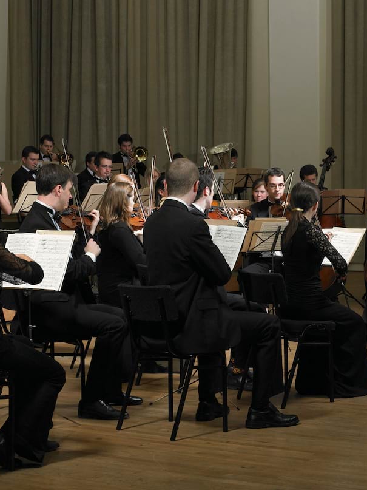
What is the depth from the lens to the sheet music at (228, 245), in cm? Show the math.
Edge pixels: (232, 225), (232, 271)
True size parallel to the image plane: about 22.0 cm
Apparent size = 271 - 225 = 46 px
Focal length: about 900 px
Depth = focal length * true size / apparent size = 900 * 22.0 / 46 = 430.4 cm
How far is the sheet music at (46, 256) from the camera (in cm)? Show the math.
Edge pixels: (5, 246), (72, 246)
True size parallel to the image plane: about 27.7 cm
Apparent size = 72 - 5 = 67 px
Depth = focal length * true size / apparent size = 900 * 27.7 / 67 = 372.1 cm
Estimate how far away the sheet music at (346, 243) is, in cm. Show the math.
Edge pixels: (322, 231), (365, 231)
True size parallel to the image plane: about 23.3 cm
Apparent size = 365 - 322 = 43 px
Depth = focal length * true size / apparent size = 900 * 23.3 / 43 = 487.7 cm
